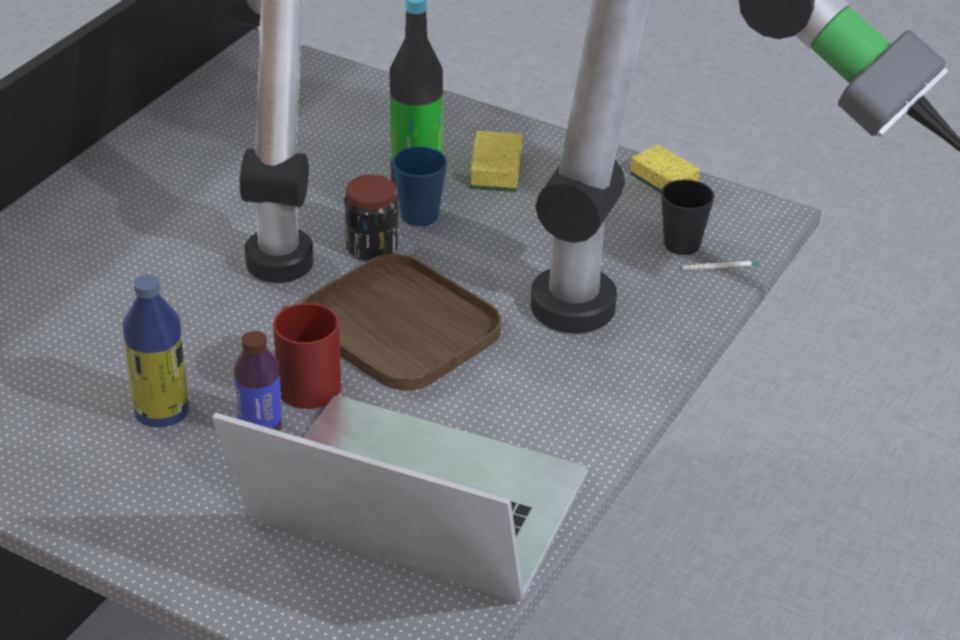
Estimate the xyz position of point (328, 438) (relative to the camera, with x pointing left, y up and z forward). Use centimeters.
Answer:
(18.6, -14.5, 220.7)

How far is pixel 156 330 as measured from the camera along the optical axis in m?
2.15

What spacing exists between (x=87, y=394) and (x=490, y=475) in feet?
1.74

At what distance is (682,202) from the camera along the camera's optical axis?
255.0 cm

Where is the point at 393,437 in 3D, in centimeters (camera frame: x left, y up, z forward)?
(10.6, -14.4, 221.0)

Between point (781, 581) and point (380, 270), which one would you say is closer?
point (380, 270)

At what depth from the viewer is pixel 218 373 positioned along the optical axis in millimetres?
2317

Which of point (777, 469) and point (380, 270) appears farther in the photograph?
point (777, 469)

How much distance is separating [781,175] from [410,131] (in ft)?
6.28

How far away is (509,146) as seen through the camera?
268.4cm

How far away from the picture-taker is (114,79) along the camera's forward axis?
2.72m

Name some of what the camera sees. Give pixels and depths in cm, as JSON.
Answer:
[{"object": "pen", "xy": [719, 265], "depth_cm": 251.1}, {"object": "sponge", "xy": [496, 161], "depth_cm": 265.2}]

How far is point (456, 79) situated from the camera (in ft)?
15.16

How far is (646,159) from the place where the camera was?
8.759 ft

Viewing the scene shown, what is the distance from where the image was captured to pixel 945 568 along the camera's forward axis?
330.3 centimetres

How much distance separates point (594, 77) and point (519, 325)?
1.286 ft

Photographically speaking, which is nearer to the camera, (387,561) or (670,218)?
(387,561)

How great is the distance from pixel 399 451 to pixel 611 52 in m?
0.54
